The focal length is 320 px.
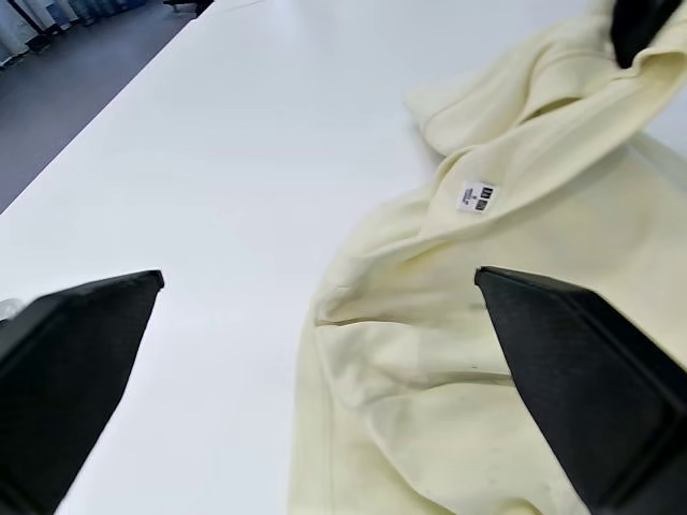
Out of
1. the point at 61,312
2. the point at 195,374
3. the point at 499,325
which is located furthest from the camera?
the point at 195,374

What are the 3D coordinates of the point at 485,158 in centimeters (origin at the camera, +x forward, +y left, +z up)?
(17.3, -7.6, 6.2)

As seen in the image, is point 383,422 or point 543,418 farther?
point 383,422

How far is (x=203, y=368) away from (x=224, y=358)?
0.015m

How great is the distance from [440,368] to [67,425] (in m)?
0.139

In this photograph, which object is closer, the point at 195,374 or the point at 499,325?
the point at 499,325

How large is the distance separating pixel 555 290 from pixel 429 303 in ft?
0.278

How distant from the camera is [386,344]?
0.555 ft

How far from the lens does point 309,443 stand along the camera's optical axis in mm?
165

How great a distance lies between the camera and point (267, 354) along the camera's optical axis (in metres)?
0.205

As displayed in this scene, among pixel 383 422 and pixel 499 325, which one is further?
pixel 383 422

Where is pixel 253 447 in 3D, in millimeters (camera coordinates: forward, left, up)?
(172, 47, -92)

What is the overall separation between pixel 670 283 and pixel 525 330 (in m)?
0.129

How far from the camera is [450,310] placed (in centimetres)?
14.9

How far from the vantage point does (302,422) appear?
0.566 feet

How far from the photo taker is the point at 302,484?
15.5 cm

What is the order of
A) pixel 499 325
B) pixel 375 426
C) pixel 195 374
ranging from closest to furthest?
pixel 499 325
pixel 375 426
pixel 195 374

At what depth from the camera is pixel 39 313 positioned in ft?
0.199

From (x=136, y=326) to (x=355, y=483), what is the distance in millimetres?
118

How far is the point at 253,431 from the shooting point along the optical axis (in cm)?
17.8

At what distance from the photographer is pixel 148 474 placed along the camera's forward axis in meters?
0.178

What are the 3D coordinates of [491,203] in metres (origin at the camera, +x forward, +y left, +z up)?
(0.170, -0.078, 0.037)

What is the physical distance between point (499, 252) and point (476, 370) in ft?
0.183
